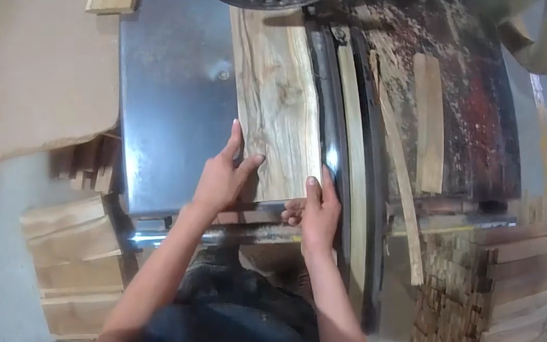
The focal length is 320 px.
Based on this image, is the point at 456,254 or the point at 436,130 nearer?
the point at 436,130

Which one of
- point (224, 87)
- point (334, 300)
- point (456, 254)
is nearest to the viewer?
point (334, 300)

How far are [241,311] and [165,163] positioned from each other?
318mm

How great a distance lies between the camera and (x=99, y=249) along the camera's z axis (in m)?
1.150

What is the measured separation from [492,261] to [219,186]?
88.4cm

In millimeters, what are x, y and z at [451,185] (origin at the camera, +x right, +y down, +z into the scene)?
(376, 14, 603)

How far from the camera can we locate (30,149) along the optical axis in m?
0.565

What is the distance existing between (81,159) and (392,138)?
1.190 m

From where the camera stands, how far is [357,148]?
53.2 cm

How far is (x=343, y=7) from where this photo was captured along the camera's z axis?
578 millimetres

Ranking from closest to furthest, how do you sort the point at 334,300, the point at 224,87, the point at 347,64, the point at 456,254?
the point at 334,300, the point at 347,64, the point at 224,87, the point at 456,254

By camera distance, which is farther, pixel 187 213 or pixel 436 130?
pixel 436 130

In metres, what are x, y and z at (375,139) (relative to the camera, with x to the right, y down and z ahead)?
(0.181, -0.059, 0.551)

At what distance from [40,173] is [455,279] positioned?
1940 mm

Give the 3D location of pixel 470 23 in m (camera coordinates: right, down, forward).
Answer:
(0.488, -0.366, 0.610)

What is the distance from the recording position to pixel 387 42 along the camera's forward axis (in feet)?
1.954

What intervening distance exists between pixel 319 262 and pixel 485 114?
51.8 cm

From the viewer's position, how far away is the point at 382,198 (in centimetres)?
55.3

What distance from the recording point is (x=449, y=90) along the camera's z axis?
1.982 feet

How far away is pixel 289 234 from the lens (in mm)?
621

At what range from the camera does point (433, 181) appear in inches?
22.66

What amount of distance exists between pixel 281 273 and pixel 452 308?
752 mm

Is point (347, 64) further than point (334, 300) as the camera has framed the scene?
Yes
